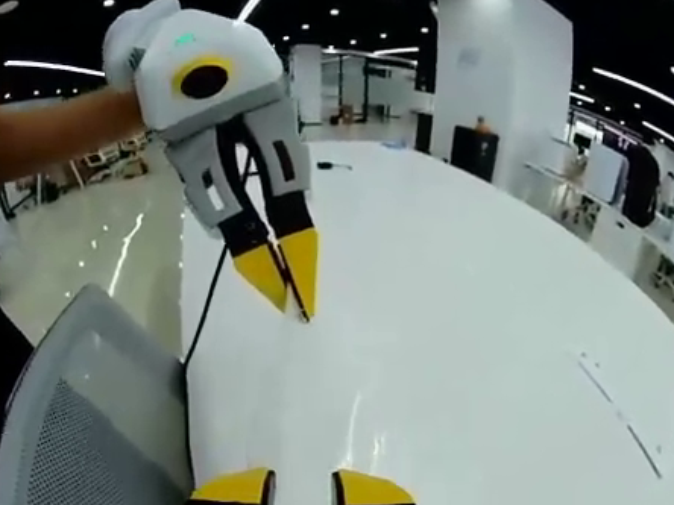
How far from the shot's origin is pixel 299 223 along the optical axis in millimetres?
167

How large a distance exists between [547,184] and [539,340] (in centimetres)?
244.3

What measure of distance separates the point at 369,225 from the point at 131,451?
65.0 cm

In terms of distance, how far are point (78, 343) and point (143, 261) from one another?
2.468 metres

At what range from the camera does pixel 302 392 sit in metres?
0.342

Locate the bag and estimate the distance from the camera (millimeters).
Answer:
[301,313], 168 millimeters

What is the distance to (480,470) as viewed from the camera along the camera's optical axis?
0.258 m

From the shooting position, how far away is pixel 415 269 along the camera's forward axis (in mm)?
596

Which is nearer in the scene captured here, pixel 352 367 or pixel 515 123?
pixel 352 367

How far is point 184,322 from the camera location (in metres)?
0.431

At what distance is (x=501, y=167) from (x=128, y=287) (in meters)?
3.104

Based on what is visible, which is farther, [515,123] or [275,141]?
[515,123]

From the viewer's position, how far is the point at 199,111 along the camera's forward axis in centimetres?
14.6

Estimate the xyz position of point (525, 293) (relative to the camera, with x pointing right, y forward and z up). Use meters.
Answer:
(0.377, 0.557, -0.061)

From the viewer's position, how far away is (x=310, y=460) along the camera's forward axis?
26.7cm

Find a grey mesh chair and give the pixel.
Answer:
[70,443]

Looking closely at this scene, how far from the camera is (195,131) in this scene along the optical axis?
0.163 metres

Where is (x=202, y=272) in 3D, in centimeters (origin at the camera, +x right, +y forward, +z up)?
(-24.3, 55.1, -3.0)

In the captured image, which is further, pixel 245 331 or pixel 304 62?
pixel 304 62

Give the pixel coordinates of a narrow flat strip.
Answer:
(621, 411)
